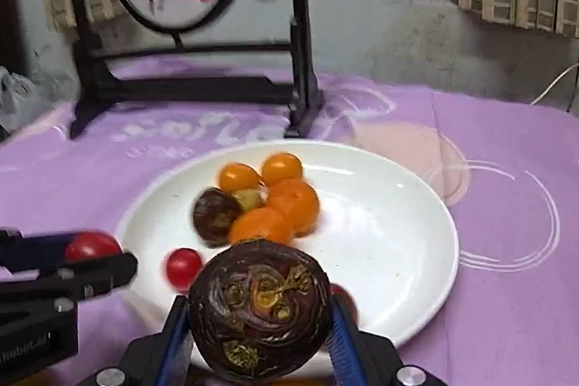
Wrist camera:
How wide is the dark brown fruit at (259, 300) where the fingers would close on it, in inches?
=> Approximately 1.7 in
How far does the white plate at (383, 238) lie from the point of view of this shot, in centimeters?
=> Approximately 29.4 cm
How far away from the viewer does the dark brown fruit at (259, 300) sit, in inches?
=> Approximately 4.2 in
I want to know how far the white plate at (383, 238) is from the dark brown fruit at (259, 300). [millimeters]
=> Approximately 211 mm
